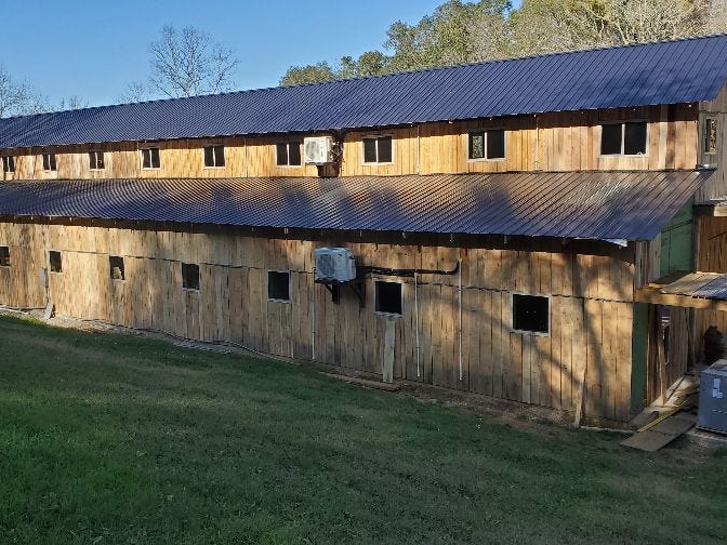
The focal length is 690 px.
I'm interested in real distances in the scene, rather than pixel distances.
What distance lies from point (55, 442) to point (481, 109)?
545 inches

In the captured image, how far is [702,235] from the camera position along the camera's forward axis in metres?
17.5

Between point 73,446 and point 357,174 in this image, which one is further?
point 357,174

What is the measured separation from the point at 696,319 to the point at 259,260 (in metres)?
11.7

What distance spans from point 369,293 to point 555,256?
4.86 m

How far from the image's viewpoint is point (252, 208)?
1992 cm

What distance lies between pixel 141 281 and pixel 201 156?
5.30 metres

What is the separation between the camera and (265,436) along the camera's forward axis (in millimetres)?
10420

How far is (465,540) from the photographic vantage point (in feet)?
24.6

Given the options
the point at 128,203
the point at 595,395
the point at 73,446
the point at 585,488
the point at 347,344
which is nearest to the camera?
the point at 73,446

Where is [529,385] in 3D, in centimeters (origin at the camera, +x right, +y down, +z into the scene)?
(360, 246, 1511)

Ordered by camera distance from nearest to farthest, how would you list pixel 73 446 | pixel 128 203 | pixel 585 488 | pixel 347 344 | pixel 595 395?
1. pixel 73 446
2. pixel 585 488
3. pixel 595 395
4. pixel 347 344
5. pixel 128 203

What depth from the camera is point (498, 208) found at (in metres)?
15.8

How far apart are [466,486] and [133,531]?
4.85 metres

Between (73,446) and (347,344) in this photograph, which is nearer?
(73,446)

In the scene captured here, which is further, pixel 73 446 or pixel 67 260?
pixel 67 260

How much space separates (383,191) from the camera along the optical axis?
61.7ft

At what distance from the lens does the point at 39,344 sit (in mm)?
16692

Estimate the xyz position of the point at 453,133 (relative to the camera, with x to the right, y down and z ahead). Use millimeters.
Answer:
(2449, -3790, 18826)

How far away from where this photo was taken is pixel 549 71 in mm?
19105

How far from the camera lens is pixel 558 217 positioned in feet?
47.6

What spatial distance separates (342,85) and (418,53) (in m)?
38.0

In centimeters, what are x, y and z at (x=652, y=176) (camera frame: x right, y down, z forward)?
(645, -214, 1566)
